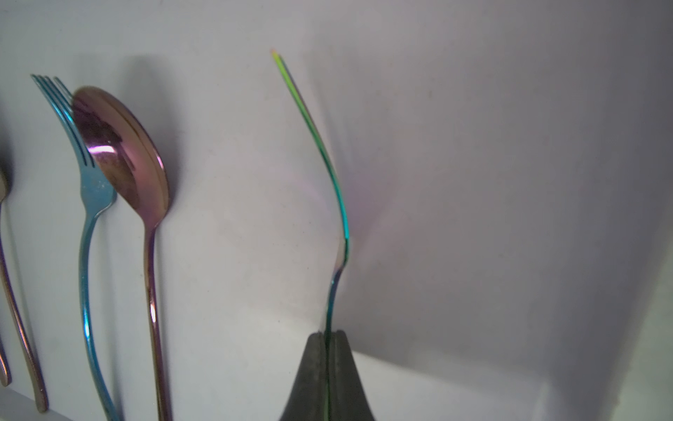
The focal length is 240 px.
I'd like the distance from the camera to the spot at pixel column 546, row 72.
The depth is 0.065 m.
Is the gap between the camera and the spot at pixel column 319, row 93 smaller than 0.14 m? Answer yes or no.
yes
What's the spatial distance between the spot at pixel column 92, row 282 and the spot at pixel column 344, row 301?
~0.149 m
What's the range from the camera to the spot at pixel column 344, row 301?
The camera is 0.095 m from the spot at pixel column 344, row 301.
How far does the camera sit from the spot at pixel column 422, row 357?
About 0.090 m from the camera.
